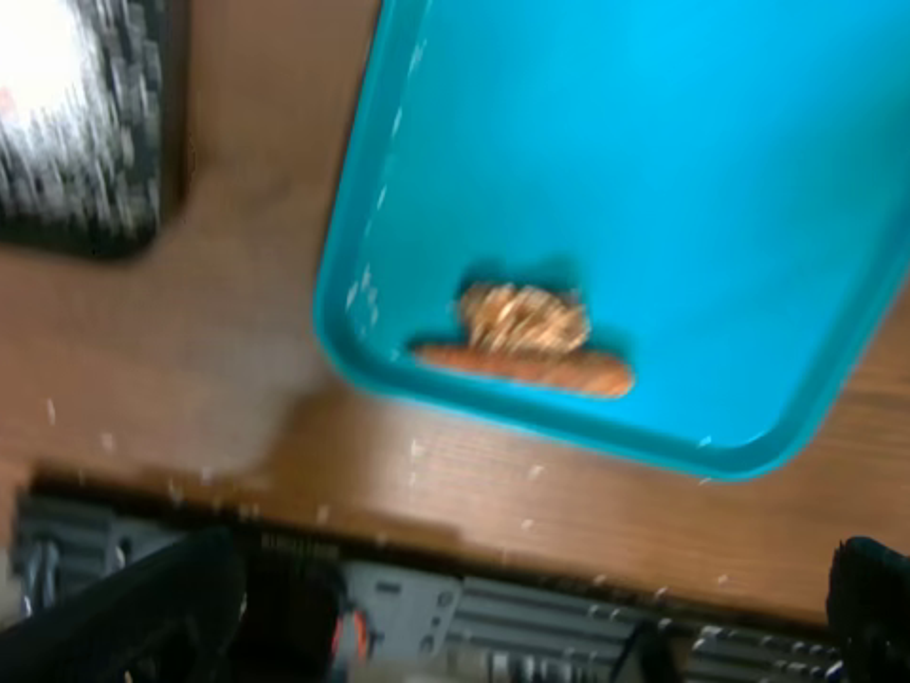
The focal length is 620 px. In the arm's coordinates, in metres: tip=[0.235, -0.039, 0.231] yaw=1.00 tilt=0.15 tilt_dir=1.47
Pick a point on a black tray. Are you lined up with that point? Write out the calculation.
Black tray: pixel (154, 114)
Spot straight below the gripper: (476, 230)
Offset right in the picture: about -0.144 m
Offset up in the picture: about 0.056 m
Picture right, in the arm's axes = (cos(yaw), sin(yaw)) = (cos(1.00), sin(1.00)) = (0.540, 0.841)
Picture up, in the arm's axes = (-sin(yaw), cos(yaw)) = (-0.841, 0.540)
Move = offset right * picture right + offset up * picture up = -0.144 * (0.540, 0.841) + 0.056 * (-0.841, 0.540) = (-0.125, -0.091) m
Goal = tip + move = (0.235, -0.039) + (-0.125, -0.091) = (0.110, -0.130) m
Distance to move = sqrt((-0.125)^2 + (-0.091)^2) = 0.155 m
Lined up (within 0.02 m)? 0.155 >= 0.02, so no
